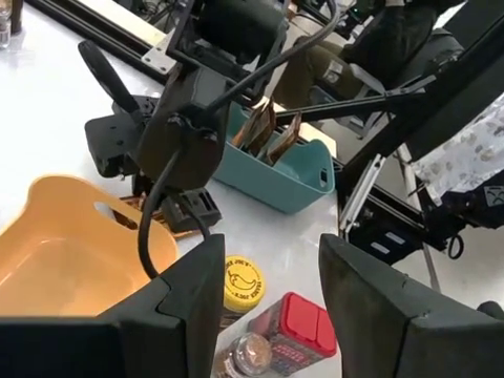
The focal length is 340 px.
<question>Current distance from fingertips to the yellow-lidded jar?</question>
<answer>About 200 millimeters</answer>
